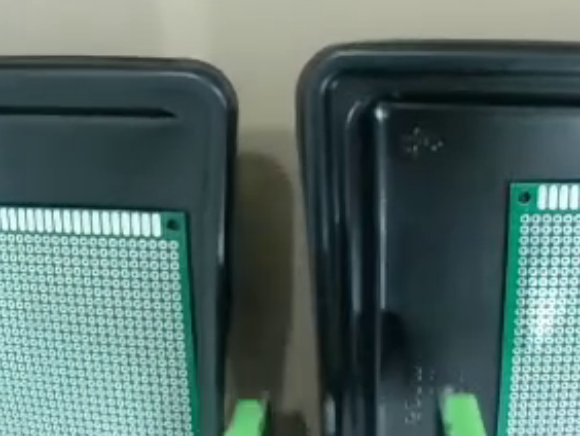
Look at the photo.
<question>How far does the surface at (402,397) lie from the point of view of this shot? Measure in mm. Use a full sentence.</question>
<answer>Measured from the camera, the surface at (402,397) is 178 millimetres away.</answer>
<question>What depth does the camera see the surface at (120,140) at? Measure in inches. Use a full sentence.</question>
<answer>Along the camera's viewing axis, the surface at (120,140) is 6.5 inches out.</answer>
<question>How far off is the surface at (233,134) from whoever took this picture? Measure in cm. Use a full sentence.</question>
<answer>The camera sees the surface at (233,134) at a depth of 13.5 centimetres.</answer>
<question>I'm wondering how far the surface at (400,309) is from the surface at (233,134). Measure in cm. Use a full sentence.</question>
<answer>The distance of the surface at (233,134) from the surface at (400,309) is about 6.3 centimetres.</answer>
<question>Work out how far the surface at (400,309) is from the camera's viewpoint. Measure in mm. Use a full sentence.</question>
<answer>The distance from the camera to the surface at (400,309) is 171 millimetres.</answer>
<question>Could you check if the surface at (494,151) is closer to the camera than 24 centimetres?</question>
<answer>yep</answer>
